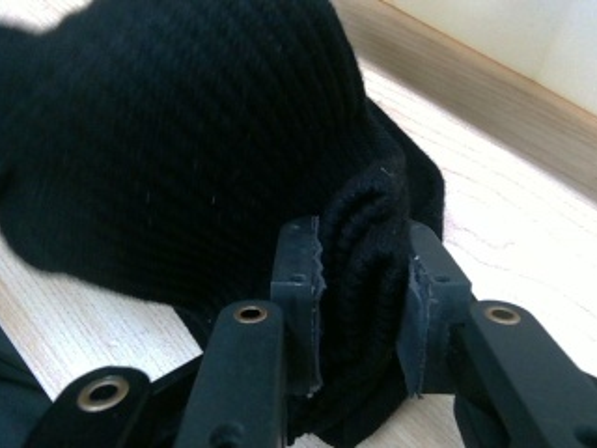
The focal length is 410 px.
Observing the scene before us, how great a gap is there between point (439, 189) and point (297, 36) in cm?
6.9

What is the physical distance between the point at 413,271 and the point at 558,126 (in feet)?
0.287

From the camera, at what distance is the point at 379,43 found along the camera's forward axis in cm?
14.9

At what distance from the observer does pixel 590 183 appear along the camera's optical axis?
117 millimetres

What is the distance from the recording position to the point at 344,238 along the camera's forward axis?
0.082m

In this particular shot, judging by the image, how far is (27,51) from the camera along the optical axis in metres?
0.065

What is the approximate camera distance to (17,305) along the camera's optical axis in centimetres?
14.6

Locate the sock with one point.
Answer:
(153,120)

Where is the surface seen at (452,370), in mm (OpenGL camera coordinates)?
(25, -24, -65)

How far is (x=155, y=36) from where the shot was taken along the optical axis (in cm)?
6.6

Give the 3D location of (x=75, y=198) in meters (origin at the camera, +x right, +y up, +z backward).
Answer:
(-0.038, 0.004, -0.070)

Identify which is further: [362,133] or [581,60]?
[581,60]

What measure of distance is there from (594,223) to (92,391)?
0.424 ft

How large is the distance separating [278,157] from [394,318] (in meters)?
0.039

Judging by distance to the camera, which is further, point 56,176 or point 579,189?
point 579,189

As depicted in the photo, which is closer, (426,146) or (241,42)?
(241,42)

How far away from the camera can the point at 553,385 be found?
0.047 meters

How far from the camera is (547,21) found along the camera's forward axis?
0.342ft
